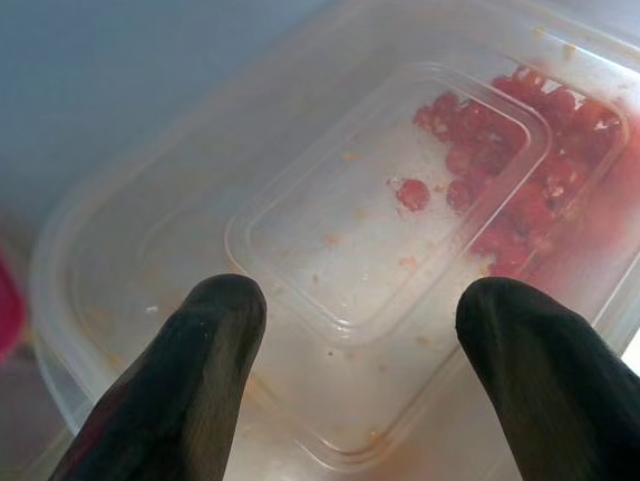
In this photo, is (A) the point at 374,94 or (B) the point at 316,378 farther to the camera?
(A) the point at 374,94

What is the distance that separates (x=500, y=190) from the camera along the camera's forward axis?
0.609ft

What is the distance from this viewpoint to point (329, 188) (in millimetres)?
199

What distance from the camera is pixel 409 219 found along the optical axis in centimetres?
18.8

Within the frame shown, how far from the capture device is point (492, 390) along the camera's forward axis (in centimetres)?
8.8

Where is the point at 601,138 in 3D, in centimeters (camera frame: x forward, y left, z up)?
(18.8, -12.0, 4.3)

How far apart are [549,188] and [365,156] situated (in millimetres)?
78

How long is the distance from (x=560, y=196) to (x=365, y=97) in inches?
3.96

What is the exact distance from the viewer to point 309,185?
20.1 cm

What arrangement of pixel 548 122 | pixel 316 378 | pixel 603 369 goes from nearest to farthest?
pixel 603 369
pixel 316 378
pixel 548 122

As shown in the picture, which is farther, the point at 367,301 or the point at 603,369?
the point at 367,301

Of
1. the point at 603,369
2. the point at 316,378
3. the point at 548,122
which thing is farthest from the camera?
the point at 548,122

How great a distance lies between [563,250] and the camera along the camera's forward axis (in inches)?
6.63

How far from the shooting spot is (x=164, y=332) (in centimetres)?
7.4

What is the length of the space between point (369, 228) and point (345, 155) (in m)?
0.039

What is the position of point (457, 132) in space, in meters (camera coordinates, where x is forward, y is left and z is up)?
(0.205, -0.063, 0.049)

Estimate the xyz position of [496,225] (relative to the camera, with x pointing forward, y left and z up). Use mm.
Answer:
(179, -71, 6)

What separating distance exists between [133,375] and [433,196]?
0.498 feet

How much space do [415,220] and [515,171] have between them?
0.048m

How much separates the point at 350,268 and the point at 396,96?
0.095 metres

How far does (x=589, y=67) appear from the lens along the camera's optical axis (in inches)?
8.17

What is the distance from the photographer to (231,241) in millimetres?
189

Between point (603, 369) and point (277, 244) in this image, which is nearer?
point (603, 369)
